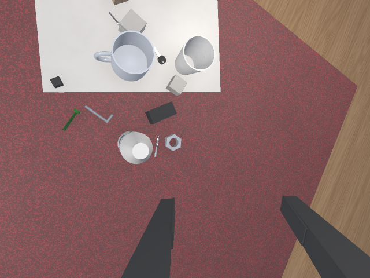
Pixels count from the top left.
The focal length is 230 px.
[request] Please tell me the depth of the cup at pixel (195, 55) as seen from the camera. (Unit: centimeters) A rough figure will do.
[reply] Its depth is about 60 centimeters.
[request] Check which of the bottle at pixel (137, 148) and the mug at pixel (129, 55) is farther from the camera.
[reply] The mug is deeper.
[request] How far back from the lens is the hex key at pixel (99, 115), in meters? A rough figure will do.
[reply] I'd estimate 0.56 meters.
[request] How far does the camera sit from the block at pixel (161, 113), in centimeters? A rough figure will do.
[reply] Its depth is about 56 centimeters.
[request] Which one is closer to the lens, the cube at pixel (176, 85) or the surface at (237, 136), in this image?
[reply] The cube at pixel (176, 85), by the look of it.
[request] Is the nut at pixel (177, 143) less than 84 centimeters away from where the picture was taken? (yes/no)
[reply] yes
